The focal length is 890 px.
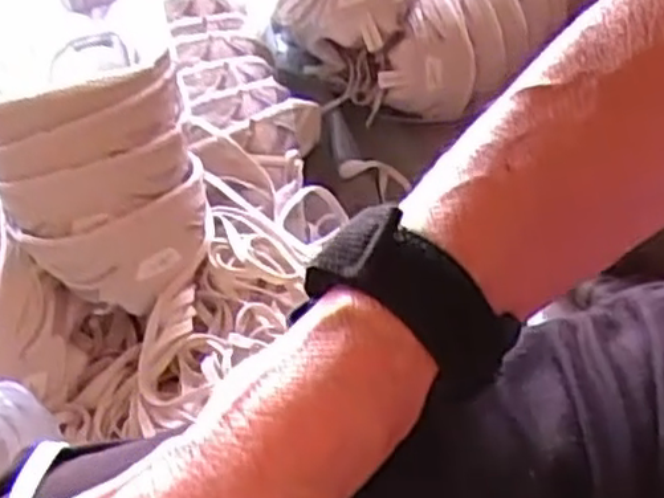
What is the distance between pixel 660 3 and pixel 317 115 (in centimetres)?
62.6

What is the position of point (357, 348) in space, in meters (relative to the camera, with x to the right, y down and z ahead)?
(0.006, 0.024, 0.218)

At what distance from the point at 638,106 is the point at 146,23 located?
21.10 inches

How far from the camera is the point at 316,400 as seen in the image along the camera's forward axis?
8.48 inches

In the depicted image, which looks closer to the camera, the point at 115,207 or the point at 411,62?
the point at 115,207

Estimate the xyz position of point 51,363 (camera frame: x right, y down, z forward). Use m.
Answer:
(-0.210, 0.086, 0.657)

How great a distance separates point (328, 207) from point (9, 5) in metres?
0.355

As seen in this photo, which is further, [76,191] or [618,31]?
[76,191]

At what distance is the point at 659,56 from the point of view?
24.1cm

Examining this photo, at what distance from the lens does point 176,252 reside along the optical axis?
65.0 cm

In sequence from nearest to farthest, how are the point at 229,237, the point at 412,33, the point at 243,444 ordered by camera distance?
the point at 243,444 → the point at 229,237 → the point at 412,33

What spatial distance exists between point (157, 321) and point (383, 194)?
33.2 centimetres

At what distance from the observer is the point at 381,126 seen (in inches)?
36.31

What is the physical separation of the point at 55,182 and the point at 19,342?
5.04 inches

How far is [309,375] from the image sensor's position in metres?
0.217

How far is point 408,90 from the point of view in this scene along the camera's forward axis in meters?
0.875

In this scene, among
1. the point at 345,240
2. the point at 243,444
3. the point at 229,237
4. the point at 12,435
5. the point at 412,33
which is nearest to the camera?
the point at 243,444

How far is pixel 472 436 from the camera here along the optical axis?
0.293m

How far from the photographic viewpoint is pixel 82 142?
0.576 metres

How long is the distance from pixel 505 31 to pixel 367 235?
0.722 m

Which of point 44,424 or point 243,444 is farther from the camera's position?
point 44,424

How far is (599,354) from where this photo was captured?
0.329 meters

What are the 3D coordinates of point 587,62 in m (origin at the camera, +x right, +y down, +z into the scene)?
(0.070, -0.051, 0.248)
